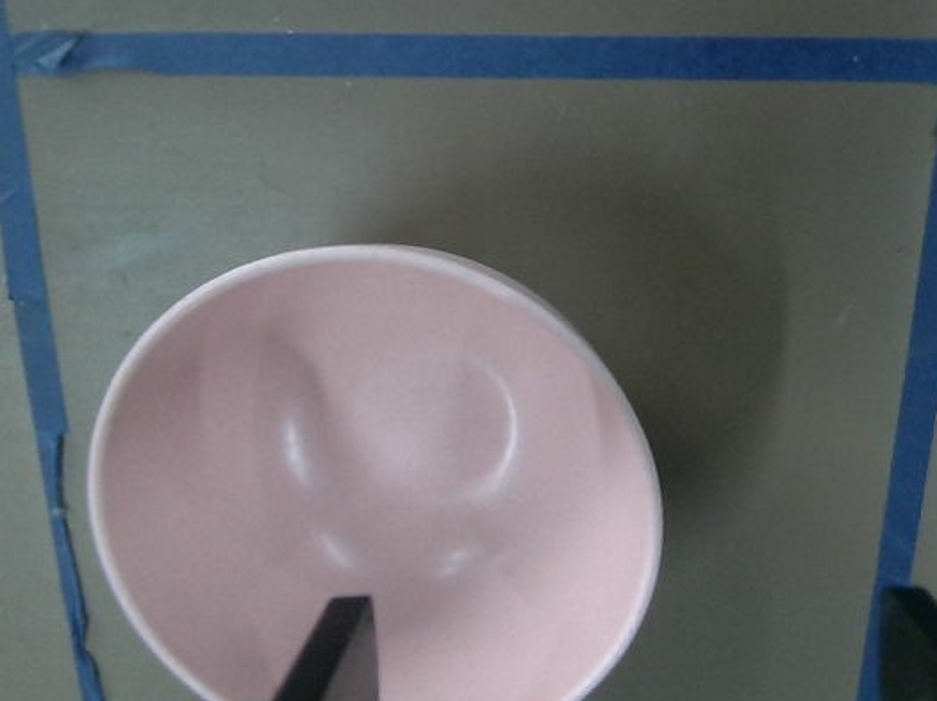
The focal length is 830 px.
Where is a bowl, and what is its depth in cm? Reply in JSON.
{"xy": [379, 471], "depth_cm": 22.5}
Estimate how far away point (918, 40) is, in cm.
19.1
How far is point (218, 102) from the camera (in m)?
0.202
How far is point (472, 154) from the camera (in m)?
0.203
